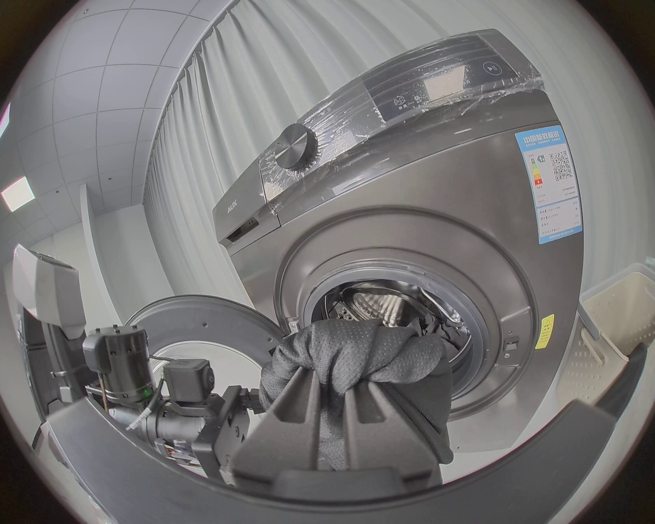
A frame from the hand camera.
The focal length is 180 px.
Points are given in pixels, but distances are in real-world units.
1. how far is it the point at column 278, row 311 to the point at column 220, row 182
Approx. 44.3 inches.
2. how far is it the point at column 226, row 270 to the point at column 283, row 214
Approx. 54.3 inches.
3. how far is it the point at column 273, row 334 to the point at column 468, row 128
Approx. 17.0 inches.
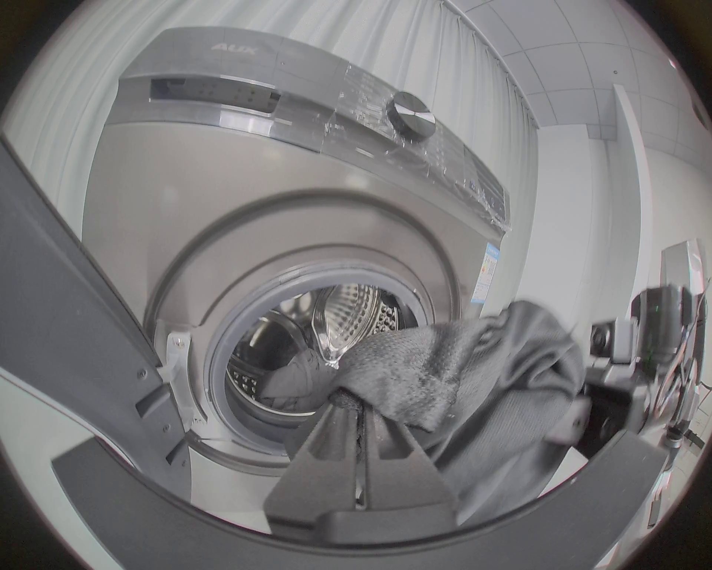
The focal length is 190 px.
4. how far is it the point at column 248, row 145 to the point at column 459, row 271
Approx. 12.2 inches.
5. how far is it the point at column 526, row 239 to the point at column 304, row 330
Approx. 96.1 inches.
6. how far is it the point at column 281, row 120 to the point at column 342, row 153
Approx. 2.4 inches.
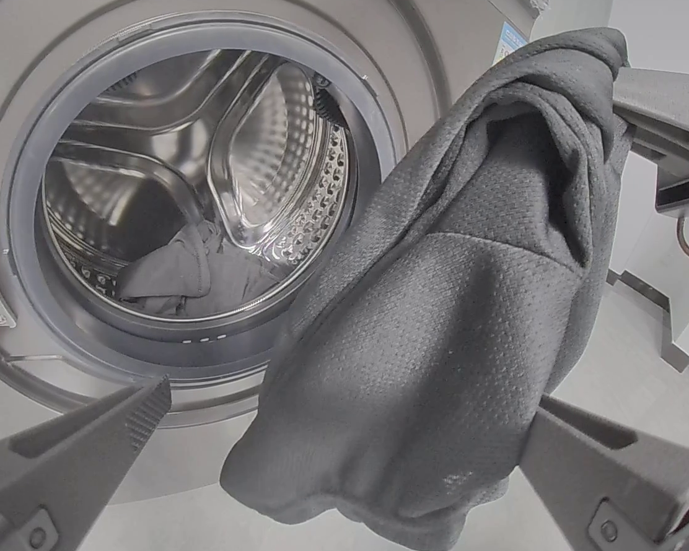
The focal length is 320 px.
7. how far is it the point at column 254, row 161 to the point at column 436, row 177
Approx. 19.0 inches.
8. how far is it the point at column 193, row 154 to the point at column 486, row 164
Approx. 18.3 inches.
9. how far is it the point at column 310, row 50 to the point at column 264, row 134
Approx. 13.6 inches.
